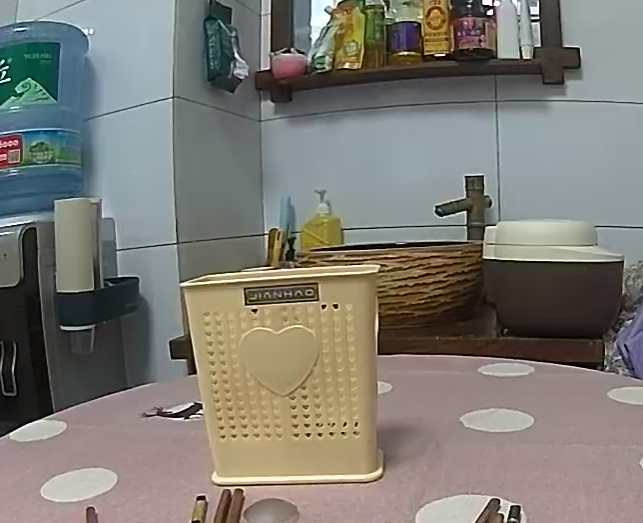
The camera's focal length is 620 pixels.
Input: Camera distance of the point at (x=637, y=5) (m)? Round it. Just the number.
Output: 1.3
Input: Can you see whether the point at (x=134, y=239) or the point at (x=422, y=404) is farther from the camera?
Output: point at (x=134, y=239)
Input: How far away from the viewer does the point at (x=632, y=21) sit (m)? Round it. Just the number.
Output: 1.3
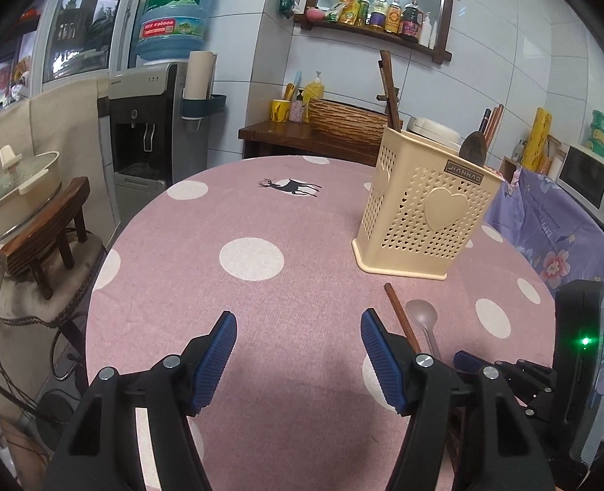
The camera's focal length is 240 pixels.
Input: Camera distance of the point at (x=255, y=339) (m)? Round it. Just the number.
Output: 0.2
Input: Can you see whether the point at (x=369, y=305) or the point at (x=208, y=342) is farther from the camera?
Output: point at (x=369, y=305)
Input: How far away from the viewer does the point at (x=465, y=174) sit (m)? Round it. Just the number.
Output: 0.2
